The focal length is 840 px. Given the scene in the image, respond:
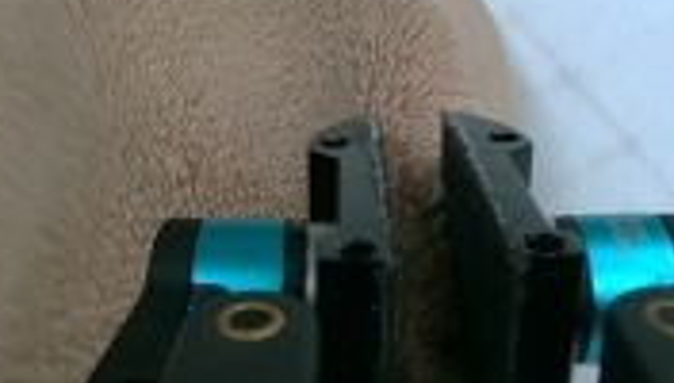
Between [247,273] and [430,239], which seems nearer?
[247,273]

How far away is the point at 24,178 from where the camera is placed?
6.34 inches

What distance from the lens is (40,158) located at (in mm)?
161

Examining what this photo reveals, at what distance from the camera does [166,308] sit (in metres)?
0.079

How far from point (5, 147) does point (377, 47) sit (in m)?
0.077

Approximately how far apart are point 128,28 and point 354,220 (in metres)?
0.098

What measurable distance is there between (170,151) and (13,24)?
5.9 centimetres

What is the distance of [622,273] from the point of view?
8.2 cm

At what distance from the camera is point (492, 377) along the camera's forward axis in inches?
3.50

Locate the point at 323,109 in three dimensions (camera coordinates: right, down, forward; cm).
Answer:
(-0.2, -1.5, 14.6)

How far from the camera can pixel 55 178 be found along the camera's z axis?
6.21 inches

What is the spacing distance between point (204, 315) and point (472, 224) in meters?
0.039

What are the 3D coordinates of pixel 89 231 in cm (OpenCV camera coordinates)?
(-4.2, 0.7, 14.1)

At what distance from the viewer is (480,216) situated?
0.307 ft

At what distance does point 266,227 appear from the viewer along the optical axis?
0.087 meters

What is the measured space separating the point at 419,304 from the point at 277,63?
0.204ft

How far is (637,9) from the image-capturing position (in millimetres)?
183

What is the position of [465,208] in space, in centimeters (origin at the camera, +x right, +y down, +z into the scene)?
(1.6, 0.2, 10.4)

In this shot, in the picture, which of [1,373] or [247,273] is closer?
[247,273]

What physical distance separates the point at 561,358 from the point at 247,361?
0.033 meters
